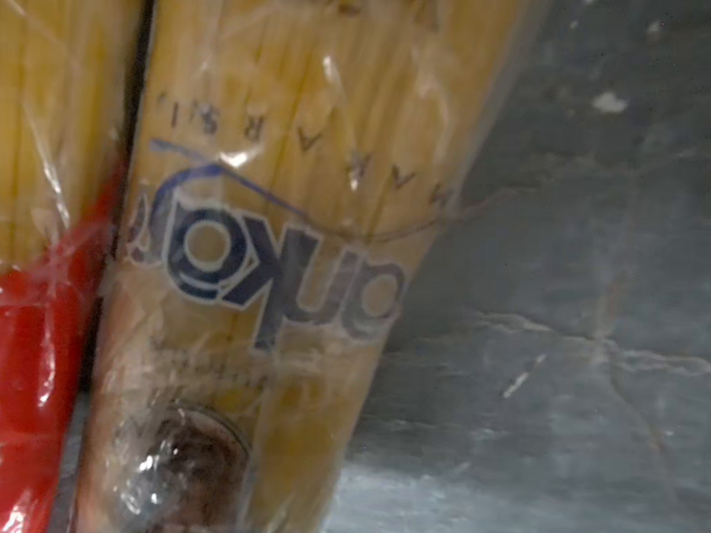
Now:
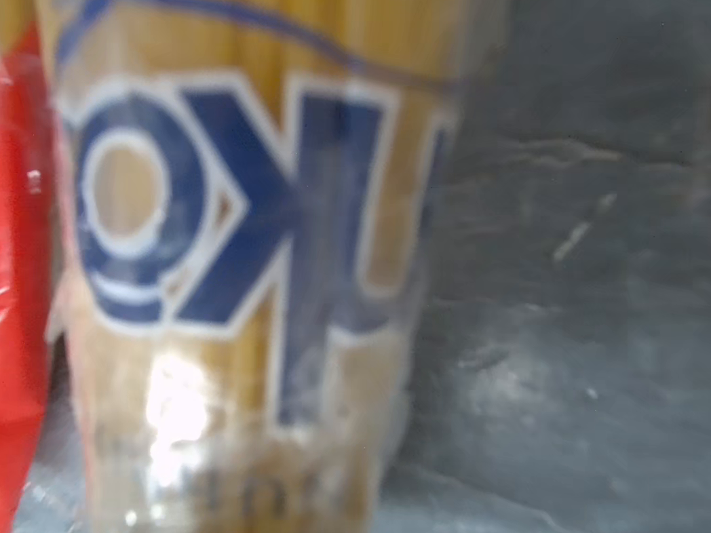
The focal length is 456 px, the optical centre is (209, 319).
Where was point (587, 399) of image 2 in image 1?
[523, 497]
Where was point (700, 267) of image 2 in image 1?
[597, 407]
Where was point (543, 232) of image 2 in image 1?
[497, 377]
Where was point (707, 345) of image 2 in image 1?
[601, 460]
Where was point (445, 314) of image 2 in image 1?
[423, 434]
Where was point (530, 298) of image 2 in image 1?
[486, 423]
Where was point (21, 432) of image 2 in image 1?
out of view
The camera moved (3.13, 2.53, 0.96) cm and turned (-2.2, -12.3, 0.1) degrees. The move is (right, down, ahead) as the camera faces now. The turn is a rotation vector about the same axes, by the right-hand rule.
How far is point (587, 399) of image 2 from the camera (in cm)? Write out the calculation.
Match in image 1: (523, 497)
Lens distortion: small, but non-square pixels can throw off triangulation
Depth: about 9.4 cm
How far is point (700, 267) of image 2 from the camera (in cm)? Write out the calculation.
Match in image 1: (597, 407)
Lens distortion: small
Without the rotation = (597, 407) rotated by (2.2, 12.3, -0.1) degrees = (803, 408)
Shift in y = 408 - 267 = 141 px
Pixels from centre = 408 - 319 = 89 px
Depth = (focal length * move down - pixels from centre * move ahead) / shift = (456 * 2.53 - 89 * 0.96) / 141 = (1153.68 - 85.44) / 141 = 1068.24 / 141 = 7.6 cm
